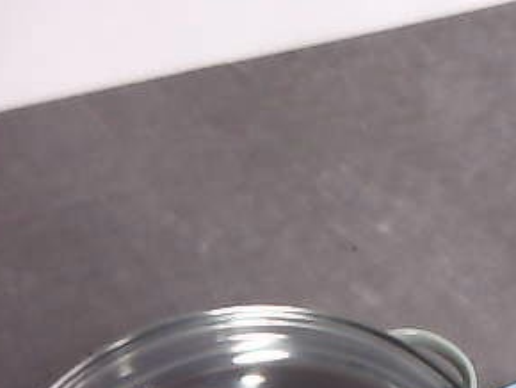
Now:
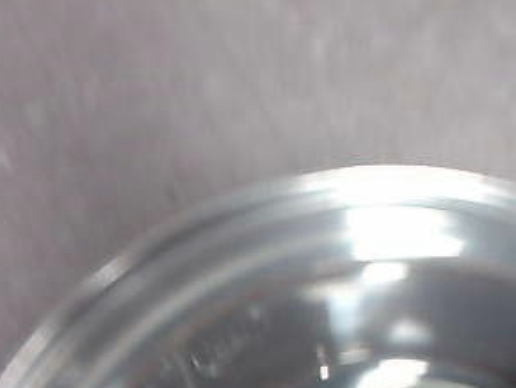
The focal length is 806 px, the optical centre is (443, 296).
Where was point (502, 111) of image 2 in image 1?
[342, 288]
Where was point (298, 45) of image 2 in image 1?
[188, 246]
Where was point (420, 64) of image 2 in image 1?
[281, 258]
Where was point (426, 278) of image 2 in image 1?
[281, 373]
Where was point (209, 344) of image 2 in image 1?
out of view
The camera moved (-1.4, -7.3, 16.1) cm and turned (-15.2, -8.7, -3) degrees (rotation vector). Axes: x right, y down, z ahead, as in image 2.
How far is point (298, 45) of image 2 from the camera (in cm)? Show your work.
In image 1: (188, 246)
Lens distortion: small
Corrected for the turn = (188, 246) rotated by (15.2, 8.7, 3) degrees = (317, 17)
Parallax in y = 17 - 45 = -28 px
Pixels from centre = 17 - 296 = -279 px
Depth = (focal length * move down - pixels from centre * move ahead) / parallax = (806 * (-7.3) - (-279) * 16.1) / (-28) = (-5883.8 - (-4491.9)) / (-28) = -1391.9 / (-28) = 49.7 cm
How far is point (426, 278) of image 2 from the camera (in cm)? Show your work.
In image 1: (281, 373)
Lens distortion: small
Corrected for the turn = (281, 373) rotated by (15.2, 8.7, 3) degrees = (407, 152)
Parallax in y = 152 - 278 = -126 px
Pixels from centre = 152 - 296 = -144 px
Depth = (focal length * move down - pixels from centre * move ahead) / parallax = (806 * (-7.3) - (-144) * 16.1) / (-126) = (-5883.8 - (-2318.4)) / (-126) = -3565.4 / (-126) = 28.3 cm
